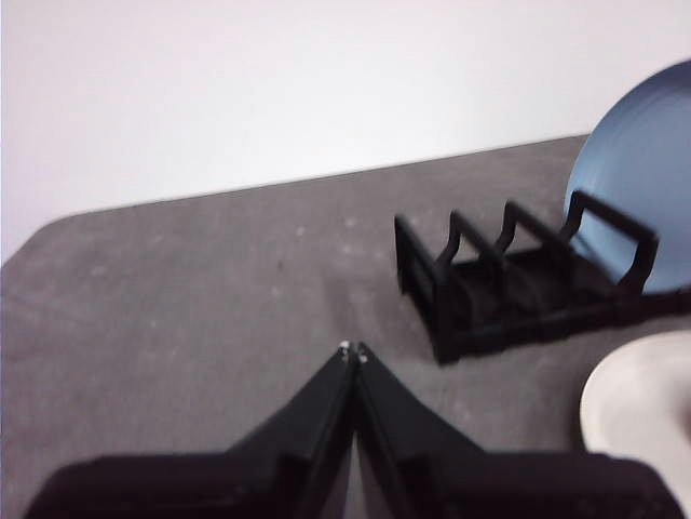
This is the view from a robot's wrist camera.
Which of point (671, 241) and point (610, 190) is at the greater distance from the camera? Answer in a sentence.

Point (610, 190) is the more distant one.

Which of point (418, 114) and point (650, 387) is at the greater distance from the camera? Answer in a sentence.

Point (418, 114) is the more distant one.

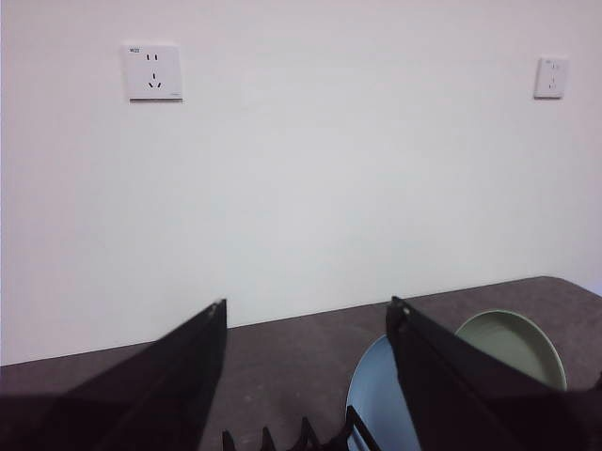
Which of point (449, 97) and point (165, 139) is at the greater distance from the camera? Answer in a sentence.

Point (449, 97) is the more distant one.

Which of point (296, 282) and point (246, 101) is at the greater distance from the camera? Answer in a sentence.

Point (296, 282) is the more distant one.

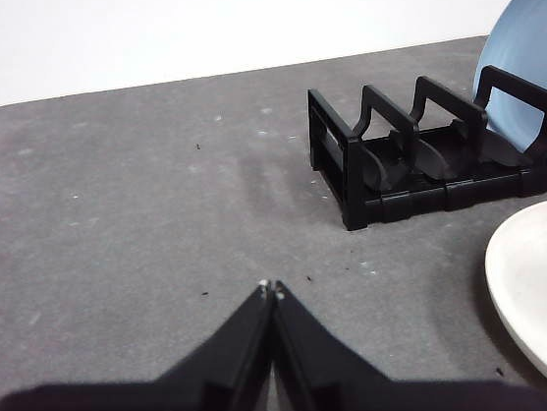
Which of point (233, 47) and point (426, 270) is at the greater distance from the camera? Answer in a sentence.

Point (233, 47) is the more distant one.

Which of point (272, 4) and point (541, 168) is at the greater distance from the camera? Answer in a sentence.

Point (272, 4) is the more distant one.

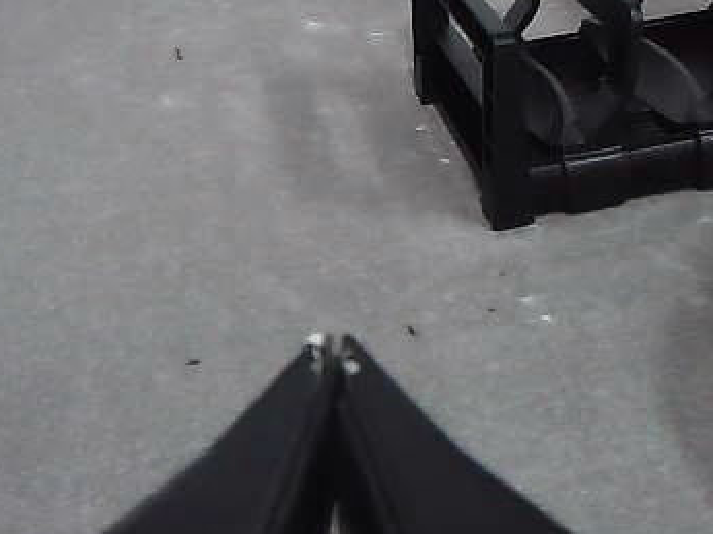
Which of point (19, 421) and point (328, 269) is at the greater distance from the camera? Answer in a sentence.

Point (328, 269) is the more distant one.

